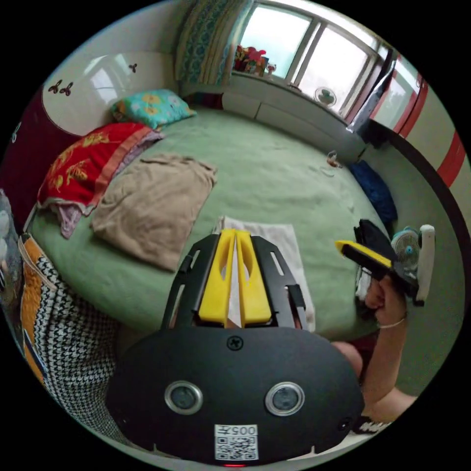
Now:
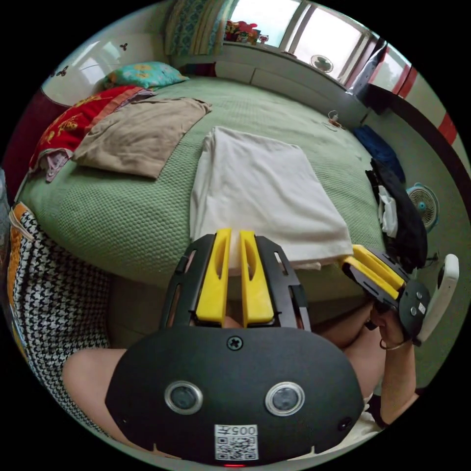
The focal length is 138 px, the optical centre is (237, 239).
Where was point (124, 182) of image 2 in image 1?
[148, 269]
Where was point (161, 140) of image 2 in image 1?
[175, 231]
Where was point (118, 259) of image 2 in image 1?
[152, 327]
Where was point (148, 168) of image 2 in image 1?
[167, 260]
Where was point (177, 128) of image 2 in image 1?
[188, 216]
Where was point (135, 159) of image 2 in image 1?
[155, 250]
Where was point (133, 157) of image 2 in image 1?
[153, 248]
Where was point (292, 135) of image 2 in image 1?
[288, 206]
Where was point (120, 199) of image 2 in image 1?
[148, 286]
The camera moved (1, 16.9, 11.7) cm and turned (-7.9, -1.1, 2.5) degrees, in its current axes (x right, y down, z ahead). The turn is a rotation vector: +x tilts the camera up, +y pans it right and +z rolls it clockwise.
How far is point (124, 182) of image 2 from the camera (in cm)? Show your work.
Same point in image 1: (148, 269)
Lens distortion: too large to triangulate
Depth by eye ≈ 22.2 cm
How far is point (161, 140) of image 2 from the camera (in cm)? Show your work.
Same point in image 1: (175, 231)
Lens distortion: too large to triangulate
Depth by eye ≈ 24.6 cm
